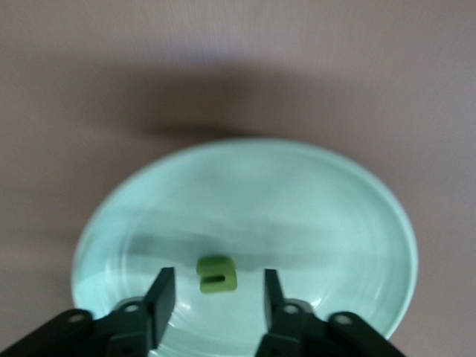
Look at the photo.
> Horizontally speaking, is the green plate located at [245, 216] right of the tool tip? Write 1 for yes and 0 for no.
1
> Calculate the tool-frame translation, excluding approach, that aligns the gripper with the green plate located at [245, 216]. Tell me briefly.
You'd move 1.5 cm right and 3.6 cm up.
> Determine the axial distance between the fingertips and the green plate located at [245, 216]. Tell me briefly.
I'd say 1.5 cm.
